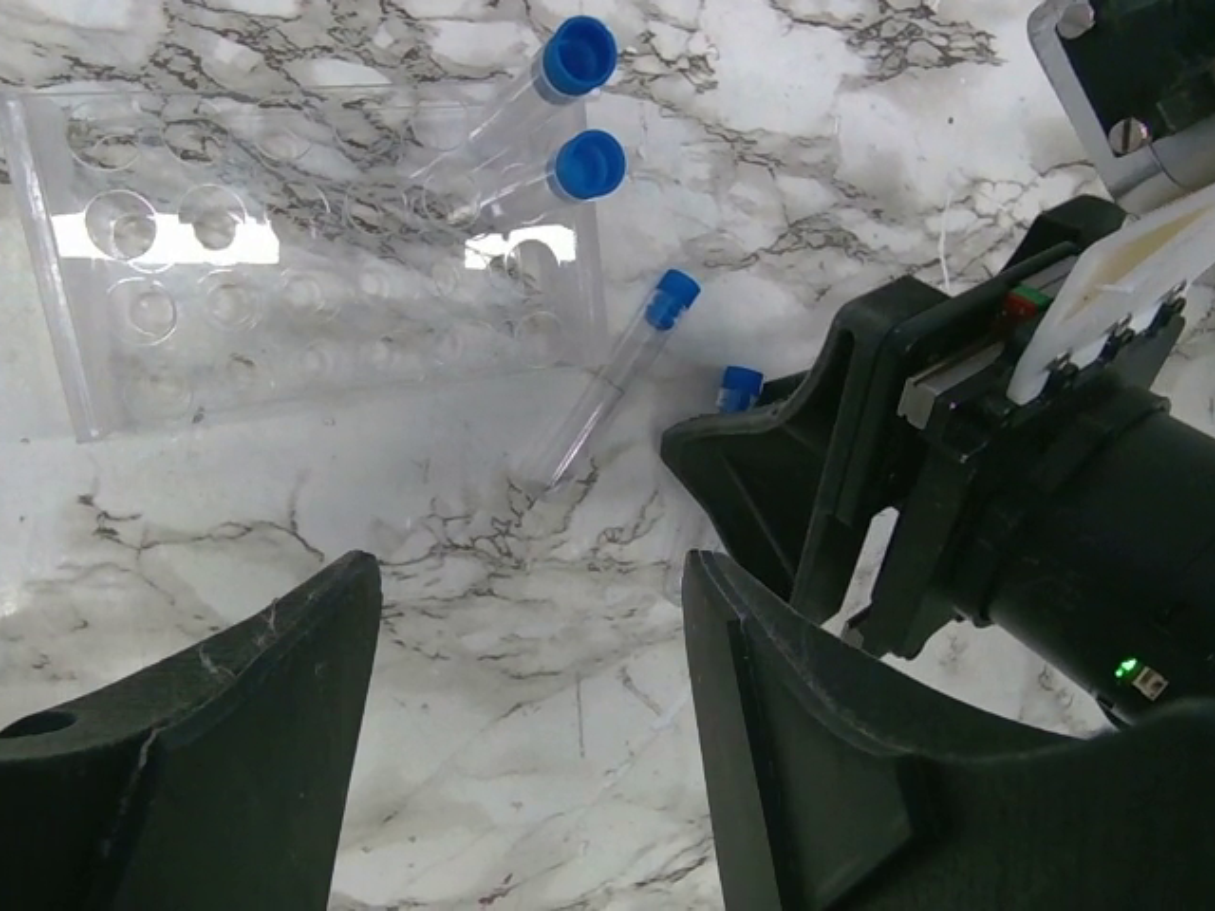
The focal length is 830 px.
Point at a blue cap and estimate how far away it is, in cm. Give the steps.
Pixel: (587, 169)
Opposite edges: (556, 186), (621, 147)
Apparent span = sqrt((621 - 556)^2 + (186 - 147)^2) = 76 px
Physical span: about 1.5 cm
Depth = focal length * physical span / apparent span = 830 * 1.5 / 76 = 16.4 cm
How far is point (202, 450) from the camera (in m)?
0.226
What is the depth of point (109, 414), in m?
0.216
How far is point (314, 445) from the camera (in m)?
0.237
